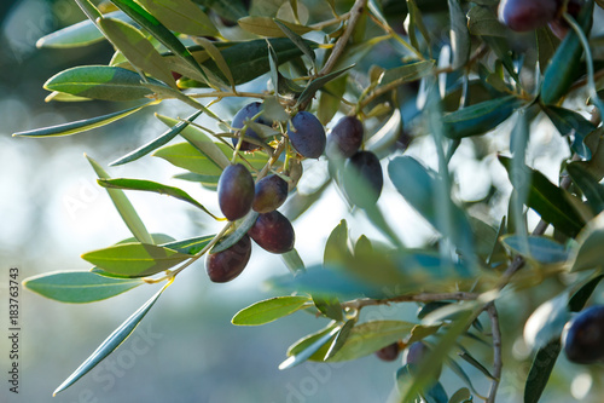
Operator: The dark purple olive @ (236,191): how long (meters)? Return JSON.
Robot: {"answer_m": 0.018}
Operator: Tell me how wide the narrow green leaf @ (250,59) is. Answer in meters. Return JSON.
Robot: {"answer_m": 0.014}
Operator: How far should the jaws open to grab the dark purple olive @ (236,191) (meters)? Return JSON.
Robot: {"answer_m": 0.011}
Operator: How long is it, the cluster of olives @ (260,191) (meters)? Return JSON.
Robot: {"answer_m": 0.063}
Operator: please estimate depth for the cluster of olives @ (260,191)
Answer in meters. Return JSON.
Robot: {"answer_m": 0.298}
